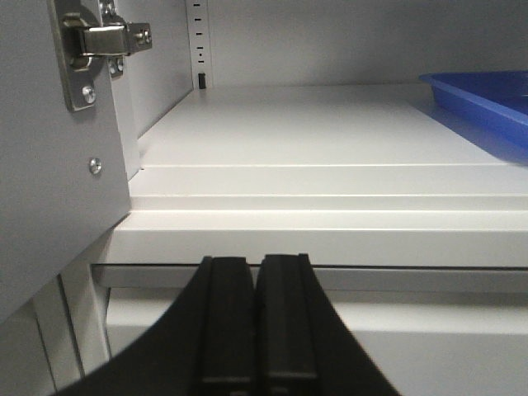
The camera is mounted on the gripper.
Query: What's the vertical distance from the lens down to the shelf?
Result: About 112mm.
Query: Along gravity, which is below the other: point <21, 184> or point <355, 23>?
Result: Point <21, 184>.
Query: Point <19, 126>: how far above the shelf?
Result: About 71mm.
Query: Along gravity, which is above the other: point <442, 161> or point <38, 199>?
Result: Point <38, 199>.
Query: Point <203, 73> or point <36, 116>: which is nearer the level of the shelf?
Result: Point <203, 73>.
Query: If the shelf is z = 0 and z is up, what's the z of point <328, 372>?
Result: About 52mm.
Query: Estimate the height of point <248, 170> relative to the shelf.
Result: About 0mm.
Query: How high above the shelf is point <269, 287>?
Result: About 49mm.
